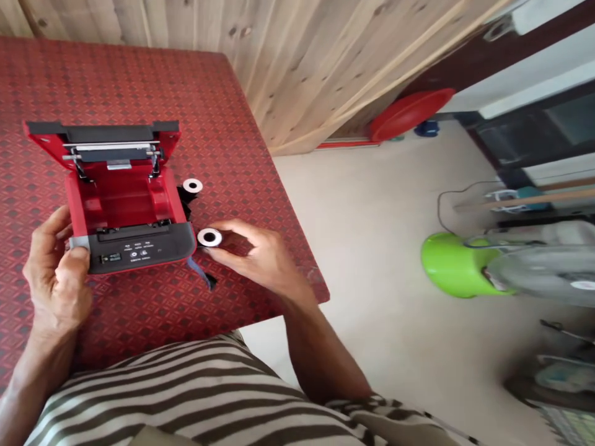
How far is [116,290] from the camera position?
19.5 centimetres

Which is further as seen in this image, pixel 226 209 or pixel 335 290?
pixel 335 290

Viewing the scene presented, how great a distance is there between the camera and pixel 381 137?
203.8 cm

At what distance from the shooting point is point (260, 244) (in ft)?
0.808

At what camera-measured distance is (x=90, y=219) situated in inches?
5.97

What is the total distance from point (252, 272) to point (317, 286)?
20.3 cm

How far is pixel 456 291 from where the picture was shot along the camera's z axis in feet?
7.187

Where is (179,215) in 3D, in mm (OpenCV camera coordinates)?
(-120, -11, 200)

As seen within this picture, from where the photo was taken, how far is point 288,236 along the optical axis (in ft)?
1.333

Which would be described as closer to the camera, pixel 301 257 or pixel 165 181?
pixel 165 181

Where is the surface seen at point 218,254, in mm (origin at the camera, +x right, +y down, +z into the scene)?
(-86, 52, 237)

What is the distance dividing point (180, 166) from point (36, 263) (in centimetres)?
27.6

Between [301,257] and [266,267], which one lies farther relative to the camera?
[301,257]

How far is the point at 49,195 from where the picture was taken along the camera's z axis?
156 mm

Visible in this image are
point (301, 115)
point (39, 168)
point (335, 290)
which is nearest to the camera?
point (39, 168)

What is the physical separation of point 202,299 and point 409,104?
2.088 metres

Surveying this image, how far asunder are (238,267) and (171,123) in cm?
21.1

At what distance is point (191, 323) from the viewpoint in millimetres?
255

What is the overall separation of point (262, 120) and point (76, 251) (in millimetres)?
1042

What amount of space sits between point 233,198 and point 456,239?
7.544 feet

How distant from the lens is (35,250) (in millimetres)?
96

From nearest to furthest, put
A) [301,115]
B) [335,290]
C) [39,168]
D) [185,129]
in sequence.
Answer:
[39,168] < [185,129] < [301,115] < [335,290]

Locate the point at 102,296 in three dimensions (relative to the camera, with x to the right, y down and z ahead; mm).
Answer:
(-233, 135, 183)
